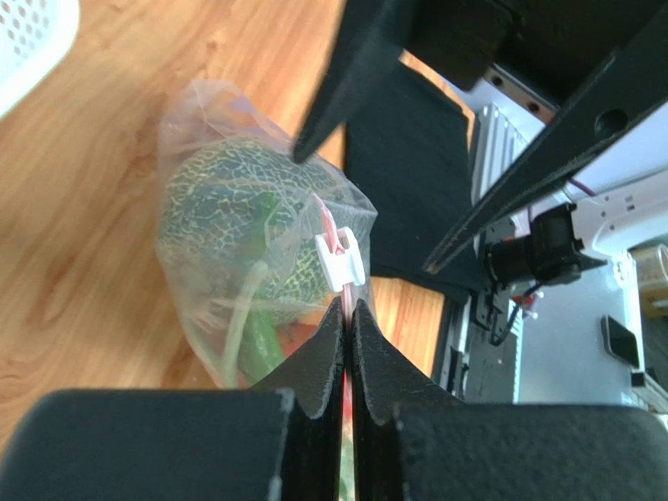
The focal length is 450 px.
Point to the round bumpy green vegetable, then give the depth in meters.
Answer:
(223,208), 0.261 meters

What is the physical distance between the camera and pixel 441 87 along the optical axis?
67.0cm

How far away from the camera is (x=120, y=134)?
13.97 inches

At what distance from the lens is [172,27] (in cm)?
41.0

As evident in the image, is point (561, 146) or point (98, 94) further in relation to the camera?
point (98, 94)

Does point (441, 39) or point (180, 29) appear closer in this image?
point (441, 39)

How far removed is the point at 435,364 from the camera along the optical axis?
514mm

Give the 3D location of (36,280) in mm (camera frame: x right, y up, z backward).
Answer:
(-191, -19, -295)

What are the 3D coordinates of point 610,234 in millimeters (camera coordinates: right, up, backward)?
(299, 17, -474)

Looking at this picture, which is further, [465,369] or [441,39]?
[465,369]

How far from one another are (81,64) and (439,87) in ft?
1.58

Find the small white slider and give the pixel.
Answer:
(338, 259)

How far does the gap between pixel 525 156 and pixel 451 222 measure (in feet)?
1.39

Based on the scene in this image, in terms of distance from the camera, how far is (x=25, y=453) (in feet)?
0.10

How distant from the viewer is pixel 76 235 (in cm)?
31.7

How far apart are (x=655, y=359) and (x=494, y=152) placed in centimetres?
323.5

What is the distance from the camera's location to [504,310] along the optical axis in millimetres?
603

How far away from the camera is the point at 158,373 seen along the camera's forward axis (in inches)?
12.83

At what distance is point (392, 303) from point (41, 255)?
12.80 inches
